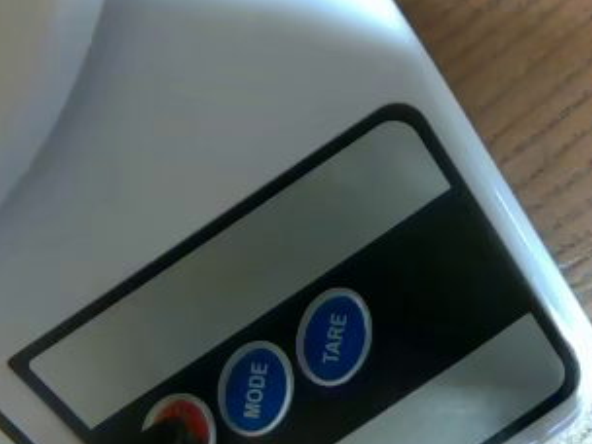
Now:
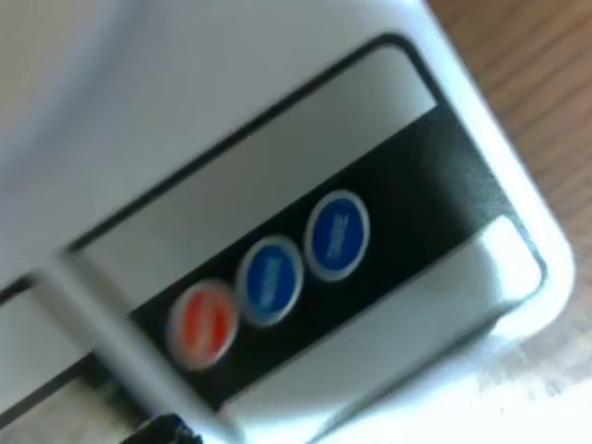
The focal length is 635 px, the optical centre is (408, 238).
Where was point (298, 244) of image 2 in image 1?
[289, 348]
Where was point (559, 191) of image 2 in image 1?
[586, 269]
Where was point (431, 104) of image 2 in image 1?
[444, 187]
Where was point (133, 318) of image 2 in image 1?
[94, 436]
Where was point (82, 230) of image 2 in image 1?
[32, 339]
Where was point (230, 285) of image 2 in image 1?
[210, 395]
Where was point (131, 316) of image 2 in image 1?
[91, 434]
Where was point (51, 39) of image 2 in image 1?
out of view
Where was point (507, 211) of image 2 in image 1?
[532, 307]
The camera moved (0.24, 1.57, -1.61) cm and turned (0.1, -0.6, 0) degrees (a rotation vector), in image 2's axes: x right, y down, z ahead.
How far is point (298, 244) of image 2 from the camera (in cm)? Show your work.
Same point in image 1: (289, 348)
Lens distortion: small
Without the rotation = (289, 348) rotated by (-0.1, 0.6, 0) degrees = (296, 349)
Parallax in y = 349 - 244 = 105 px
Pixels from centre = 349 - 238 = 111 px
Depth = (focal length × move down - pixels from centre × move ahead) / parallax = (635 × 1.57 - 111 × (-1.61)) / 105 = (996.95 - (-178.71)) / 105 = 1175.66 / 105 = 11.2 cm
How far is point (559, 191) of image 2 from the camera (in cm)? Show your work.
Same point in image 1: (586, 269)
Lens distortion: small
Without the rotation = (586, 269) rotated by (-0.1, 0.6, 0) degrees = (593, 270)
Parallax in y = 270 - 191 = 79 px
Pixels from centre = 270 - 238 = 32 px
Depth = (focal length × move down - pixels from centre × move ahead) / parallax = (635 × 1.57 - 32 × (-1.61)) / 79 = (996.95 - (-51.52)) / 79 = 1048.47 / 79 = 13.3 cm
